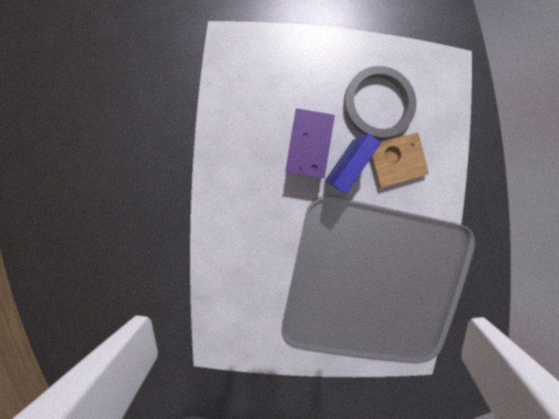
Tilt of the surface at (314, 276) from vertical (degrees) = 90
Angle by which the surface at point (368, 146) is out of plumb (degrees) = 90
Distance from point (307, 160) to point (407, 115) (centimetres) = 16
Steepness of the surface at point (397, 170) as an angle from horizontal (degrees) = 0
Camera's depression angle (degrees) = 82
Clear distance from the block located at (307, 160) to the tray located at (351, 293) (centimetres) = 3
